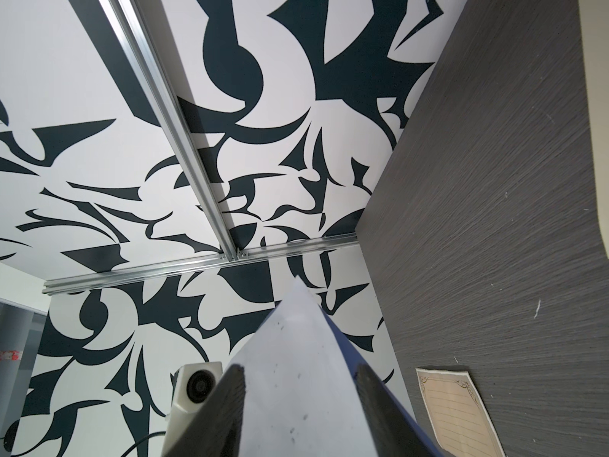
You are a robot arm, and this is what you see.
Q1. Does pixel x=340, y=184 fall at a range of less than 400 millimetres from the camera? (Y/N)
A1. N

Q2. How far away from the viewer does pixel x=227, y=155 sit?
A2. 489 millimetres

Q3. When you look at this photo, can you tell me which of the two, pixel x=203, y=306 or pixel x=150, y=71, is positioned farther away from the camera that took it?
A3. Pixel x=203, y=306

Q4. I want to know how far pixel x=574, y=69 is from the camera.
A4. 226 millimetres

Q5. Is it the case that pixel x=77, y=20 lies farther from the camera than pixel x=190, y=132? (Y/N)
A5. N

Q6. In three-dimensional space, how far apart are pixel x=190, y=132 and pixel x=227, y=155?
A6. 75 millimetres

